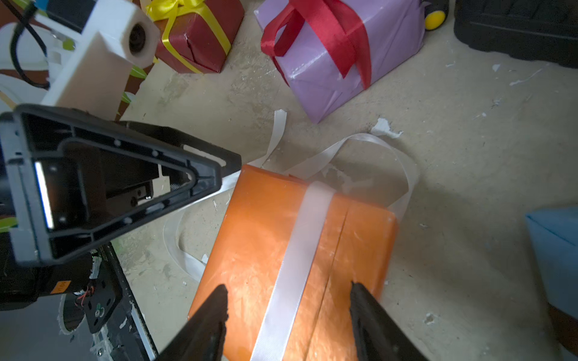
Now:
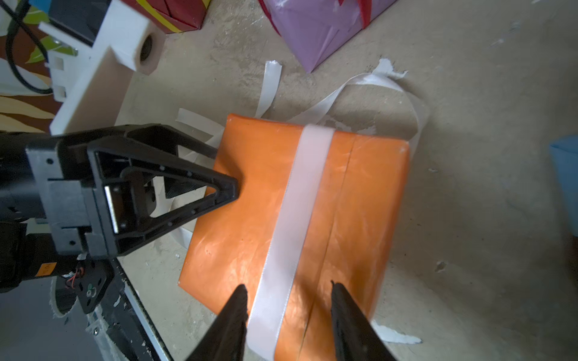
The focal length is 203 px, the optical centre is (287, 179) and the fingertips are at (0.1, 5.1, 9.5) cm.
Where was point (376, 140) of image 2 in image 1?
[367, 208]
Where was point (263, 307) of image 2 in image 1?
[264, 349]
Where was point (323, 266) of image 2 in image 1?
[318, 317]
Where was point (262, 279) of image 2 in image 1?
[264, 323]
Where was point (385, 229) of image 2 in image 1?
[374, 290]
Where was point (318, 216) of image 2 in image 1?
[316, 270]
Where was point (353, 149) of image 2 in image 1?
[348, 213]
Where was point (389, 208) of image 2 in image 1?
[377, 270]
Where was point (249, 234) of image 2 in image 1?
[254, 279]
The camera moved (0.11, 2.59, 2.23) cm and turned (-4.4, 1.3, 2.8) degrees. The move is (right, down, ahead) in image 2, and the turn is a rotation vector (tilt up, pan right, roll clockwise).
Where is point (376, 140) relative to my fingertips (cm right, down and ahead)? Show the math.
In image 1: (367, 208)
Lens distortion: small, but non-square pixels can throw off triangulation
Depth ~ 11.5 cm
Right of the camera = (x - centre x) * depth / focal length = (376 - 287) * 11.5 / 203 = 5.0 cm
Down from the camera = (y - centre y) * depth / focal length = (140 - 179) * 11.5 / 203 = -2.2 cm
From the fingertips = (right, down, depth) - fingertips = (5.0, -2.2, 11.5) - (0.1, 5.1, 9.5) = (4.9, -7.3, 2.0) cm
Between the fingers? no
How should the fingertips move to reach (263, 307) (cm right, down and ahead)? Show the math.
In image 1: (264, 349)
Lens distortion: small, but non-square pixels can throw off triangulation
Depth ~ 12.5 cm
Right of the camera ~ -1.5 cm
Down from the camera ~ 7.3 cm
From the fingertips = (right, down, depth) - fingertips = (-1.5, 7.3, 12.5) - (0.1, 5.1, 9.5) = (-1.6, 2.2, 3.0) cm
Between the fingers? no
